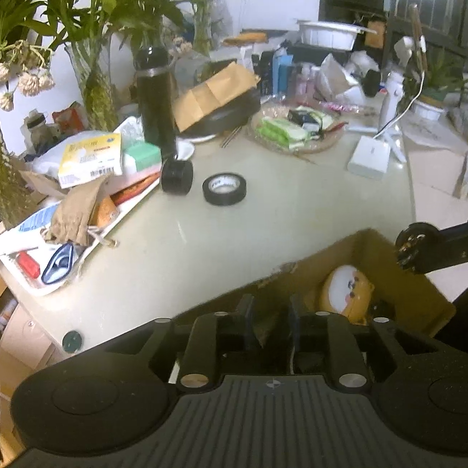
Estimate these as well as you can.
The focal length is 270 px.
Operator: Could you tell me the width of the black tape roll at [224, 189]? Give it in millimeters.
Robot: 70 mm
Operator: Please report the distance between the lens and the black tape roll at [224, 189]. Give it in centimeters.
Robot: 44.4 cm
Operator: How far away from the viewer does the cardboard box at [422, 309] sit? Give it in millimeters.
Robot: 240 mm
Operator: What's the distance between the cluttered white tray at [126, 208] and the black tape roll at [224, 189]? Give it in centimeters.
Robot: 16.7 cm
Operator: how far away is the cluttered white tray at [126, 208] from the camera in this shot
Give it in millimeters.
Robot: 371 mm
